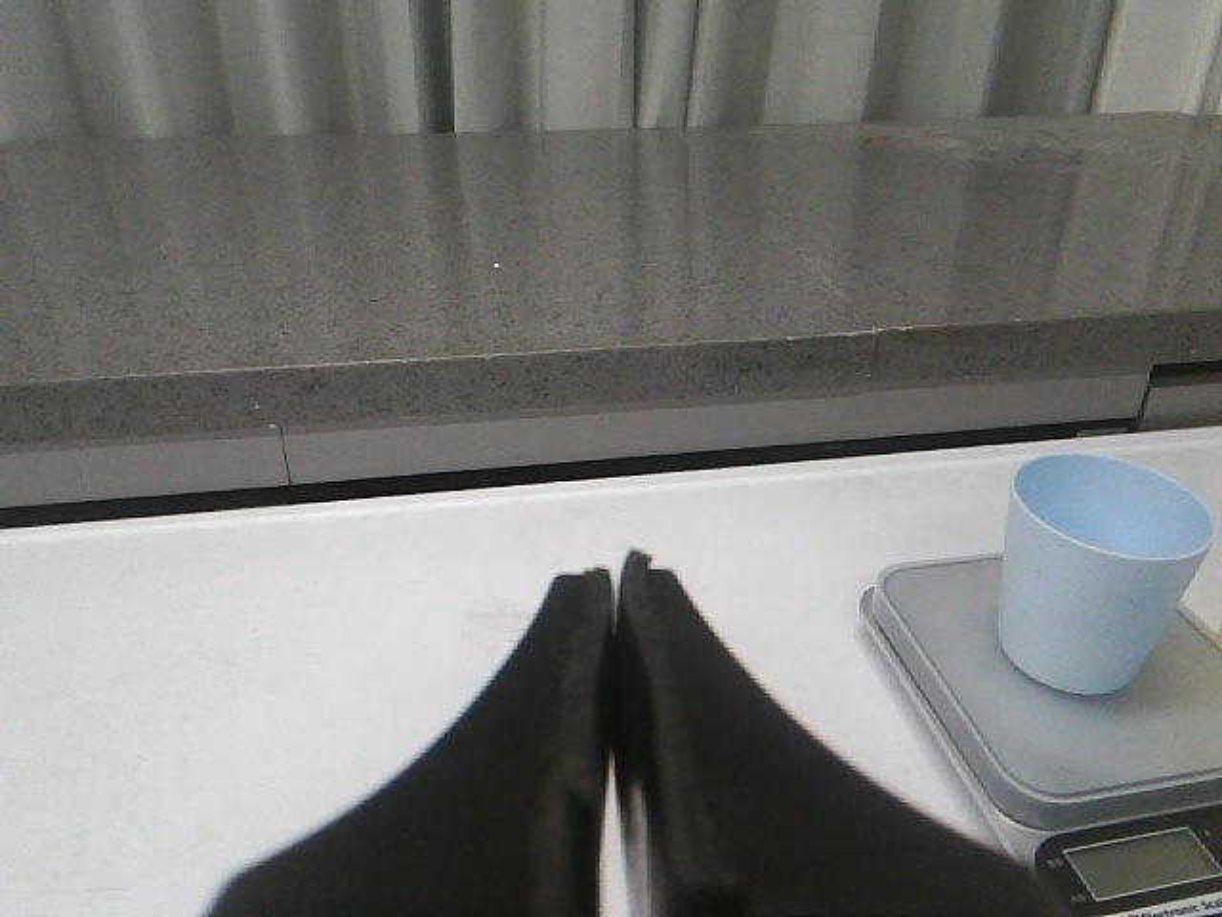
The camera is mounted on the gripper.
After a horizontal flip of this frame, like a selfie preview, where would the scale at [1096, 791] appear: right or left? left
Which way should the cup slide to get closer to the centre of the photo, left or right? left
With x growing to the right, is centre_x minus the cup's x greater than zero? no
